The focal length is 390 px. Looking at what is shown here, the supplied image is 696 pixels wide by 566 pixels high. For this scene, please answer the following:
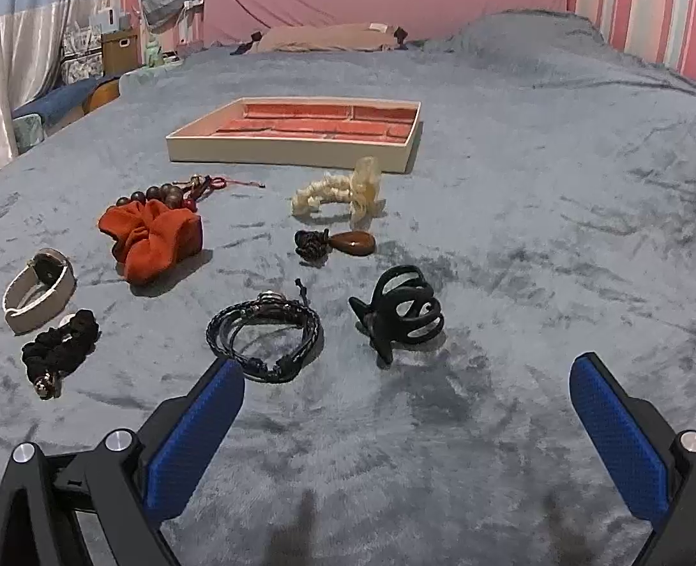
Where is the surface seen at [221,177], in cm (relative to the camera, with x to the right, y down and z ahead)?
(-15.5, -12.2, 44.6)

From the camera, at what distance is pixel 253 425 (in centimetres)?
19.5

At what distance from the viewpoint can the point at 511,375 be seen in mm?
218

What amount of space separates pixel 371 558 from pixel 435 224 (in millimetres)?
283

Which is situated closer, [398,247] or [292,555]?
[292,555]

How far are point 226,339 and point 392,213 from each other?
0.663 feet

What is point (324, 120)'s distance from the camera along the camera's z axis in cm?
62.7

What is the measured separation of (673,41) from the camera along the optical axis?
861 millimetres

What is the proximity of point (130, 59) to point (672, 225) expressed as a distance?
8.624 feet

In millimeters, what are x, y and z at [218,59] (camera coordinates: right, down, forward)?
(-557, -874, 1353)

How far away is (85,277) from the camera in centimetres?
29.7

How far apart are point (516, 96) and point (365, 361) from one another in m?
0.812

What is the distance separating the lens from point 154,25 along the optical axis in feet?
5.886

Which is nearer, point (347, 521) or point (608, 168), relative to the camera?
point (347, 521)

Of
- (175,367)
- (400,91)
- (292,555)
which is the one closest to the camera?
(292,555)

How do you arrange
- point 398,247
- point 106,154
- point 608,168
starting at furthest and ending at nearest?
point 106,154 → point 608,168 → point 398,247

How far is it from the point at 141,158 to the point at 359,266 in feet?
1.401

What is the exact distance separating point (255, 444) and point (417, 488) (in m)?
0.082

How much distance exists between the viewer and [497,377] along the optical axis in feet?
0.718

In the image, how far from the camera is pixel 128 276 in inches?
10.41

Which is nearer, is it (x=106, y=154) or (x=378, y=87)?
(x=106, y=154)

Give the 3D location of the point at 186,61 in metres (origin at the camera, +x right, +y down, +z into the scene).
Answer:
(-0.771, -0.964, 1.479)

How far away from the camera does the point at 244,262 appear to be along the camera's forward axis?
1.004 feet
